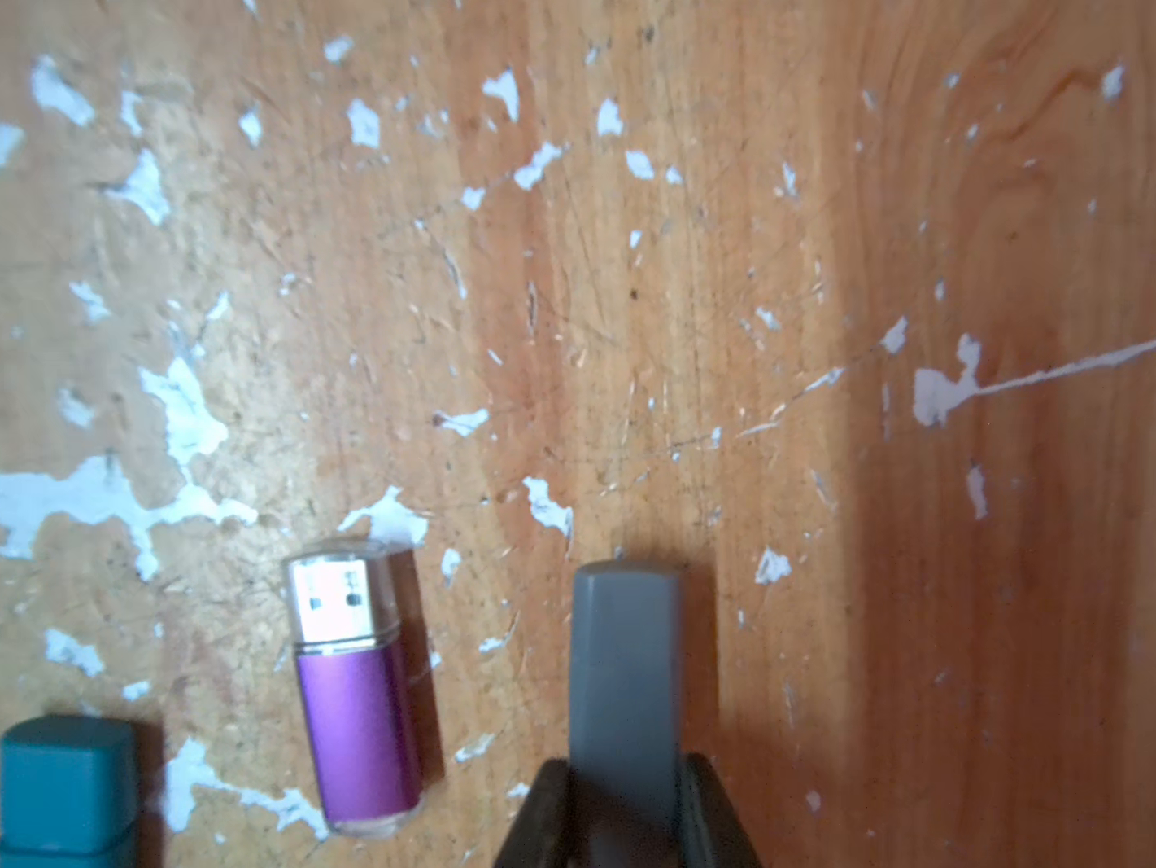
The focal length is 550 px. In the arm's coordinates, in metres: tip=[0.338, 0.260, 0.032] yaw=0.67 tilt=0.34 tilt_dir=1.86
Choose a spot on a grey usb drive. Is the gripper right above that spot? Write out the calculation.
Grey usb drive: pixel (626, 676)
Where the gripper would land: (631, 792)
Error right in the picture: about 0.000 m
Error up in the picture: about 0.021 m
Picture right, in the arm's axes = (cos(yaw), sin(yaw)) = (cos(0.67), sin(0.67)) = (0.784, 0.621)
Picture up, in the arm's axes = (-sin(yaw), cos(yaw)) = (-0.621, 0.784)
Move = error right * picture right + error up * picture up = 0.000 * (0.784, 0.621) + 0.021 * (-0.621, 0.784) = (-0.013, 0.016) m
Target = tip + move = (0.338, 0.260) + (-0.013, 0.016) = (0.325, 0.276) m
Length of the move = sqrt((-0.013)^2 + 0.016^2) = 0.021 m
Lined up (within 0.02 m)? 0.021 >= 0.02, so no
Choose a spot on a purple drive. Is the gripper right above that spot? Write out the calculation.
Purple drive: pixel (359, 728)
Where the gripper would land: (631, 792)
Error right in the picture: about -0.049 m
Error up in the picture: about 0.008 m
Picture right, in the arm's axes = (cos(yaw), sin(yaw)) = (cos(0.67), sin(0.67)) = (0.784, 0.621)
Picture up, in the arm's axes = (-sin(yaw), cos(yaw)) = (-0.621, 0.784)
Move = error right * picture right + error up * picture up = -0.049 * (0.784, 0.621) + 0.008 * (-0.621, 0.784) = (-0.043, -0.024) m
Target = tip + move = (0.338, 0.260) + (-0.043, -0.024) = (0.295, 0.236) m
Length of the move = sqrt((-0.043)^2 + (-0.024)^2) = 0.049 m
Lined up (within 0.02 m)? 0.049 >= 0.02, so no
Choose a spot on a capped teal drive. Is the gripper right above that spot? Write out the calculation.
Capped teal drive: pixel (70, 836)
Where the gripper would land: (631, 792)
Error right in the picture: about -0.099 m
Error up in the picture: about -0.009 m
Picture right, in the arm's axes = (cos(yaw), sin(yaw)) = (cos(0.67), sin(0.67)) = (0.784, 0.621)
Picture up, in the arm's axes = (-sin(yaw), cos(yaw)) = (-0.621, 0.784)
Move = error right * picture right + error up * picture up = -0.099 * (0.784, 0.621) + (-0.009) * (-0.621, 0.784) = (-0.072, -0.069) m
Target = tip + move = (0.338, 0.260) + (-0.072, -0.069) = (0.266, 0.191) m
Length of the move = sqrt((-0.072)^2 + (-0.069)^2) = 0.100 m
Lined up (within 0.02 m)? 0.100 >= 0.02, so no
